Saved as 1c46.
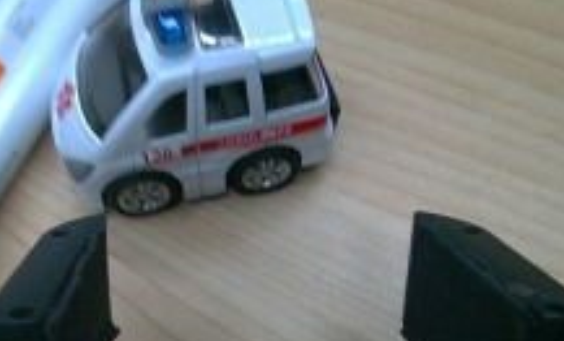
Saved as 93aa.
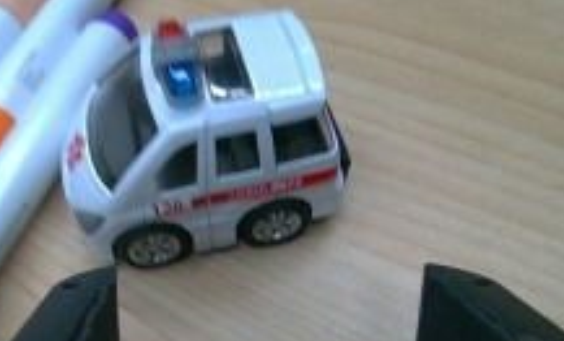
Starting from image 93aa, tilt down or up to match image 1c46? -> Down.
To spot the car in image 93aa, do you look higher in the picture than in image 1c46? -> No.
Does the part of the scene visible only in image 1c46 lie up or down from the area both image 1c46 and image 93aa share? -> Down.
